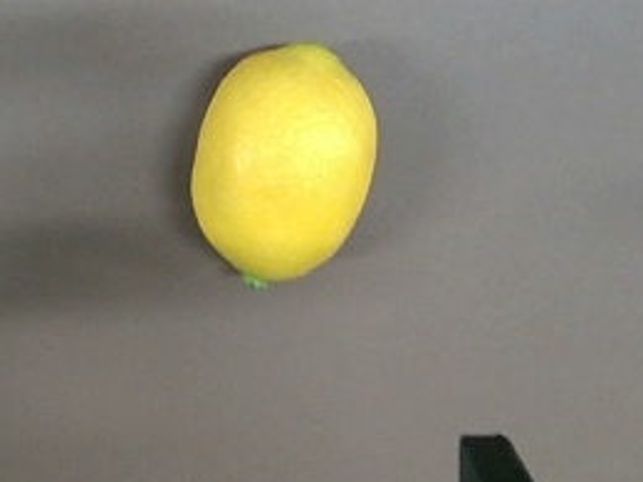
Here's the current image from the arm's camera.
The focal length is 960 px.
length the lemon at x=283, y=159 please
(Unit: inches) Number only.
3.4
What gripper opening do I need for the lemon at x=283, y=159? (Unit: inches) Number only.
2.4
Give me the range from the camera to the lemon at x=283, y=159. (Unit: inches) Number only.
12.4
